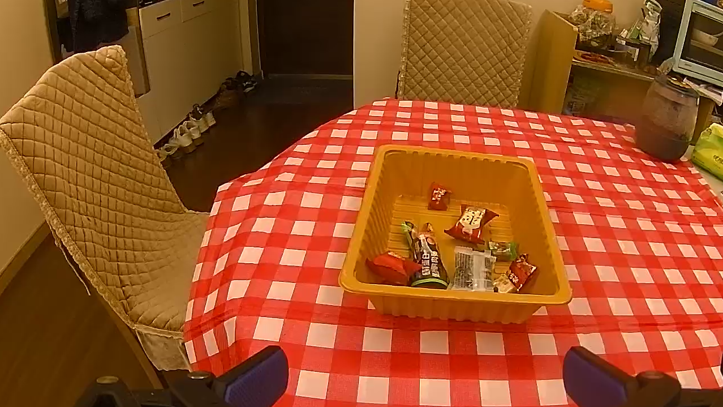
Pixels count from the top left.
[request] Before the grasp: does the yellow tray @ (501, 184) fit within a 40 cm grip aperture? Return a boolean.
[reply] true
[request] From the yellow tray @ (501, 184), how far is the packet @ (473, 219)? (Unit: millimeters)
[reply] Straight line: 99 mm.
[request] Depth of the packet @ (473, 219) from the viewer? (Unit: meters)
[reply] It's about 0.520 m away.
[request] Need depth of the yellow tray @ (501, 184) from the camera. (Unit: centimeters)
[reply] 58.6 cm.
